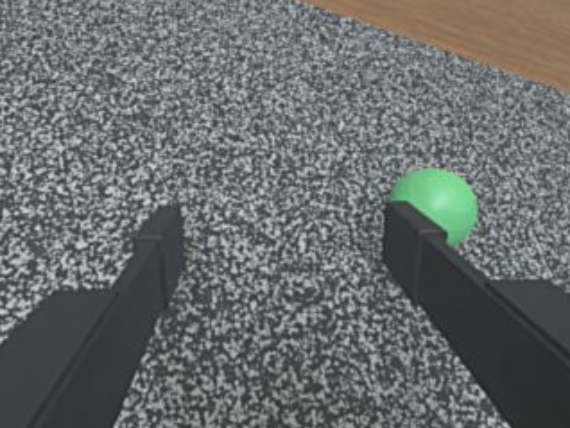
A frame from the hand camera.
Question: how far apart the ball at column 440, row 199 and point column 192, row 136
Roughly is fine. Answer in a sentence.
Answer: Measured in 3D, the distance from the ball at column 440, row 199 to point column 192, row 136 is 13 centimetres.

Question: From the camera, how far is the ball at column 440, row 199? Roughly is fine. Answer in a sentence.
Answer: The distance from the camera to the ball at column 440, row 199 is 17 centimetres.

Question: Which one is closer up, point column 192, row 136 or point column 402, row 95? Answer in a sentence.
Answer: Checking point column 192, row 136 against point column 402, row 95, the one with less depth is point column 192, row 136.

Question: Can you see whether point column 199, row 117 or point column 361, row 317 is farther from the camera? Answer in a sentence.
Answer: Of point column 199, row 117 and point column 361, row 317, the camera is farther from point column 199, row 117.

Question: How much is the distance from point column 361, row 317 to point column 199, row 117? Roughly is fine. Answer in a sentence.
Answer: The distance separating point column 361, row 317 and point column 199, row 117 is roughly 14 centimetres.

